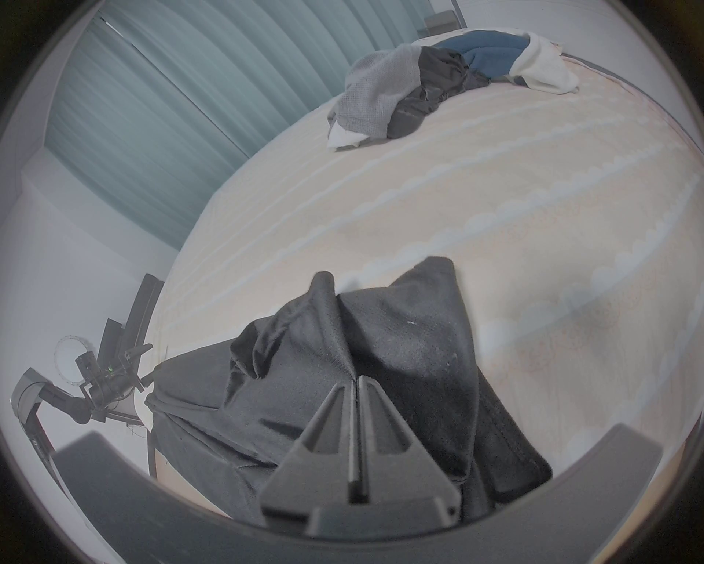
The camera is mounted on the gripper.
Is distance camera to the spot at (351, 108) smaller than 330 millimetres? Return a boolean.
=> true
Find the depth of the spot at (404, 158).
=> 205 millimetres
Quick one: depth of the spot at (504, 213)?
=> 117 millimetres
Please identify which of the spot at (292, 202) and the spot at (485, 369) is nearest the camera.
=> the spot at (485, 369)
